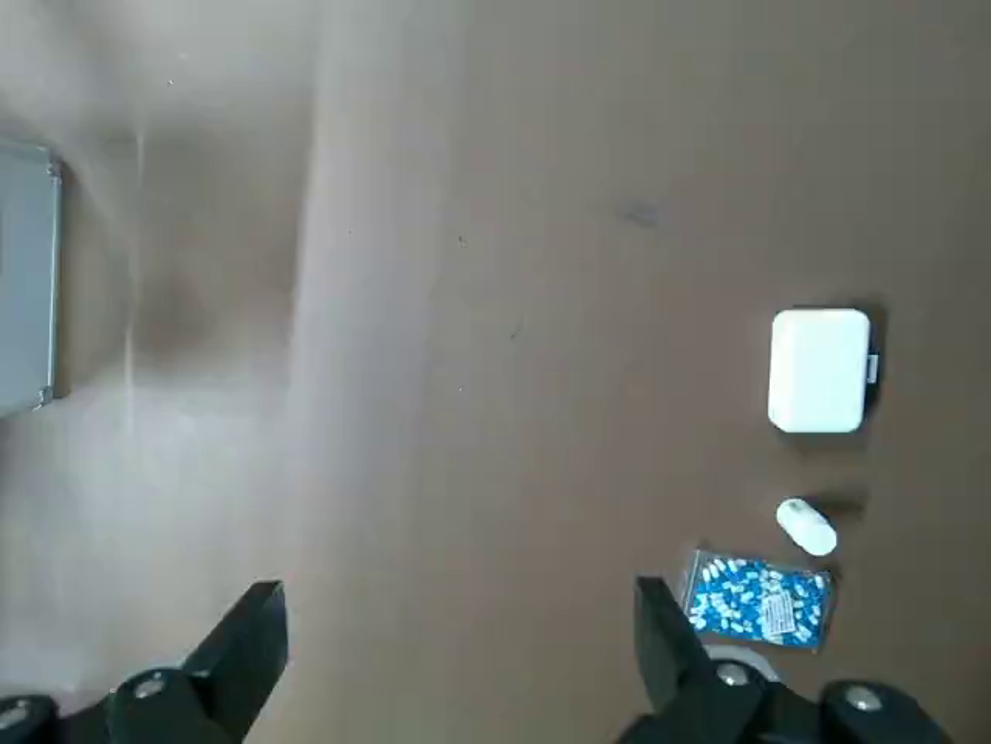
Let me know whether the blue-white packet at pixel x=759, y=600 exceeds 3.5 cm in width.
Yes.
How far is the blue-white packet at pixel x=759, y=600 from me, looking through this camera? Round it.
58 cm.
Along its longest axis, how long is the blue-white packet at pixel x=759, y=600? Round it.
14 cm.
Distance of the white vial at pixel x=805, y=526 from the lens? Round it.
53 cm.
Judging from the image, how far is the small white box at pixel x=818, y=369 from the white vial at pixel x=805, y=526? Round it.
14 cm.
